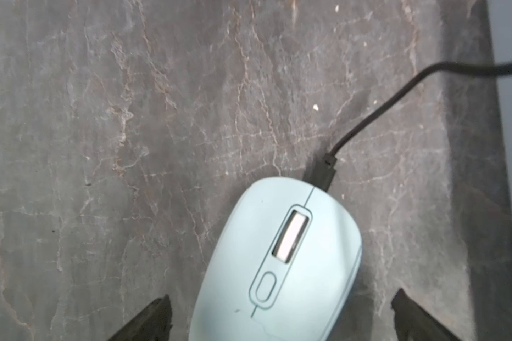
| Cam view up-or-down from the gripper axis for the mouse | up |
